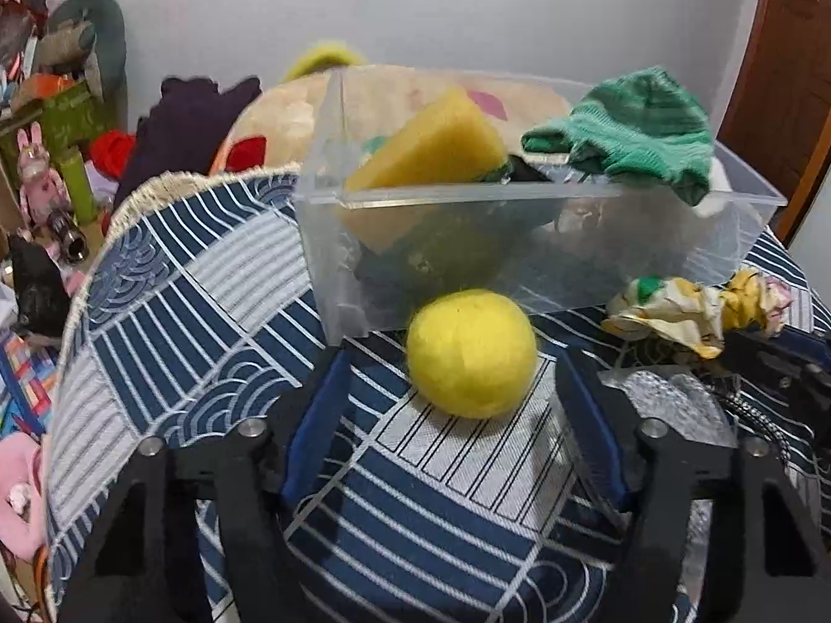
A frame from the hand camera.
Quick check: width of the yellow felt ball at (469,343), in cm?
4

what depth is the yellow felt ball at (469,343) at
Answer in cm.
12

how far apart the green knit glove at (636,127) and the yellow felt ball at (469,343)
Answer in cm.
12

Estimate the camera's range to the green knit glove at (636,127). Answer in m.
0.15

